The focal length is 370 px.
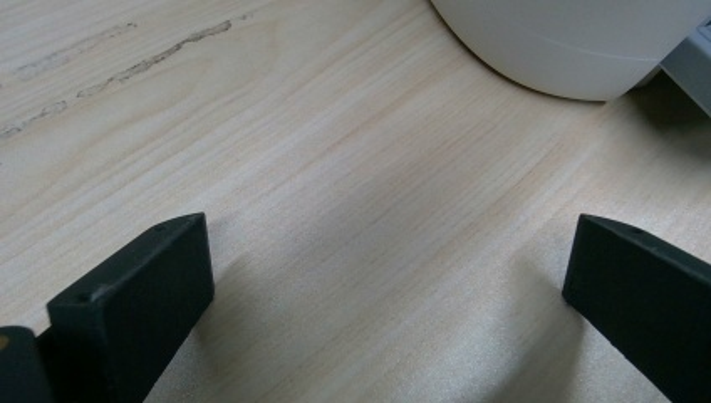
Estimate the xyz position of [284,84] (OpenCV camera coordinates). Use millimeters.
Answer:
(-26, -42, 131)

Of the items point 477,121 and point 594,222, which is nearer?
point 594,222

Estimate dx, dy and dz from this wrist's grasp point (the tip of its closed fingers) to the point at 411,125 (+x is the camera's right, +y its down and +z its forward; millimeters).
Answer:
(9, -33, 9)

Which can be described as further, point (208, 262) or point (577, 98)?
point (577, 98)

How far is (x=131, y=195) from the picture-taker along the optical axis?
112 millimetres

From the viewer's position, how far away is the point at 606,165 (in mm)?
116

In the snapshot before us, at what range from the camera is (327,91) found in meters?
0.130

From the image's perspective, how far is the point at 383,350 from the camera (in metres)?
0.092

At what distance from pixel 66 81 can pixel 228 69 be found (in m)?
0.060

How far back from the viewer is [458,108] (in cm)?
12.6

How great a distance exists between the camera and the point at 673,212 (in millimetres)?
108

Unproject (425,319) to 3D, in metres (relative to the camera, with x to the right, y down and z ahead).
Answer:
(0.018, 0.031, 0.095)

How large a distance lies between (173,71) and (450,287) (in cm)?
12.3

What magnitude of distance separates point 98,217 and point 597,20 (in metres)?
0.153

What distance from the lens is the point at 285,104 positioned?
127mm

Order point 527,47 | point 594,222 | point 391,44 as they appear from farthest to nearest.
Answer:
point 391,44
point 527,47
point 594,222

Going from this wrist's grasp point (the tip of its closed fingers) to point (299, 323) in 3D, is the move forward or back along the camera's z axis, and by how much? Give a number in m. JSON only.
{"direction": "back", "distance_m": 0.018}

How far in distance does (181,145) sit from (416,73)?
86 mm

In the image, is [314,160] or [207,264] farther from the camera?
[314,160]

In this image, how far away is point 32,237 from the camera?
0.349 feet

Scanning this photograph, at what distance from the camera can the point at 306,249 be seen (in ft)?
0.342

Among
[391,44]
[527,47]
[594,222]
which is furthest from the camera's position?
[391,44]

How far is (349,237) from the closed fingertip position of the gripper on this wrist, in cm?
1.4

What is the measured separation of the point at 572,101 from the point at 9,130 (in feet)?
0.638

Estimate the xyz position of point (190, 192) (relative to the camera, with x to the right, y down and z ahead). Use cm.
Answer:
(-5.1, -0.3, 11.2)

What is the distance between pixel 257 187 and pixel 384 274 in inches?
1.86

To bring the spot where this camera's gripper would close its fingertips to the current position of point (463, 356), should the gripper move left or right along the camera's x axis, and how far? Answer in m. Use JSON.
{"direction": "right", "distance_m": 0.018}
